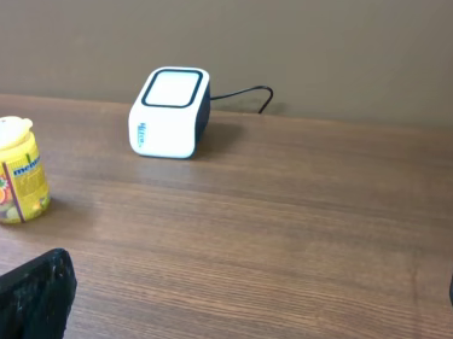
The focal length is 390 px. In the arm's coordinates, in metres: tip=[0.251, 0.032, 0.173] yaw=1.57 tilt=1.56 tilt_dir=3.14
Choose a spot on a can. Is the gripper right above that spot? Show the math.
Can: at (3, 150)
Where the gripper would land: below the picture
Offset right in the picture: about -0.243 m
Offset up in the picture: about 0.245 m
Picture right, in the arm's axes = (cos(yaw), sin(yaw)) = (cos(1.57), sin(1.57)) = (0.001, 1.000)
Picture up, in the arm's axes = (-sin(yaw), cos(yaw)) = (-1.000, 0.001)
Move = offset right * picture right + offset up * picture up = -0.243 * (0.001, 1.000) + 0.245 * (-1.000, 0.001) = (-0.245, -0.243) m
Target = tip + move = (0.251, 0.032) + (-0.245, -0.243) = (0.006, -0.211) m
Length of the move = sqrt((-0.245)^2 + (-0.243)^2) = 0.345 m
Lined up (within 0.02 m)? 0.345 >= 0.02, so no
